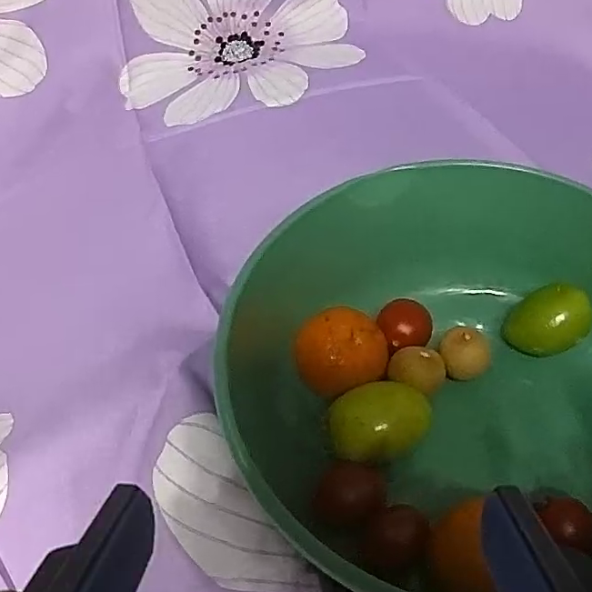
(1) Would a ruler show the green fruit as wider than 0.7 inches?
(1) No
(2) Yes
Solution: (2) Yes
